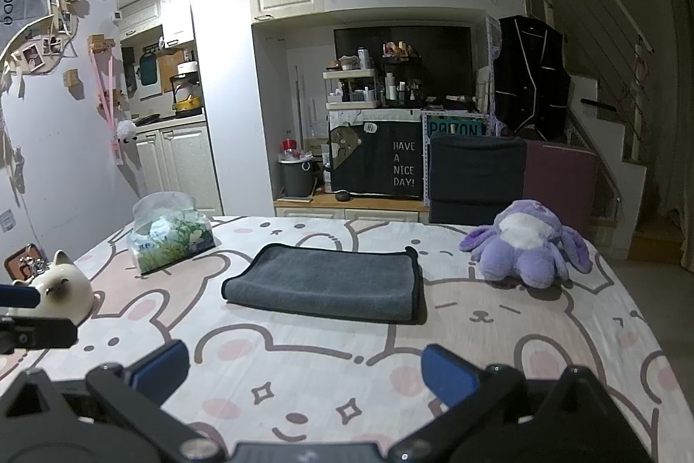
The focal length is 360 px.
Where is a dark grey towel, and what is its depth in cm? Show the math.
Pixel: (312, 281)
Opposite edges: (225, 280), (422, 285)
Apparent size = sqrt((422 - 225)**2 + (285 - 280)**2) = 197 px
True size ~ 30.5 cm
Distance = focal length * true size / apparent size = 360 * 30.5 / 197 = 55.7 cm
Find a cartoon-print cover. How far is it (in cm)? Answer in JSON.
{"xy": [270, 376], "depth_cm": 42.3}
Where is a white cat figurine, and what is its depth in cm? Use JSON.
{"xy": [65, 288], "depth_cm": 51.6}
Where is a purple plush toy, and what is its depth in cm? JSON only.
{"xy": [520, 247], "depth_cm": 50.5}
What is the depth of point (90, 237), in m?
1.145
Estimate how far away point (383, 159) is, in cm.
220.7
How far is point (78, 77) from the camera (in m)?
0.961
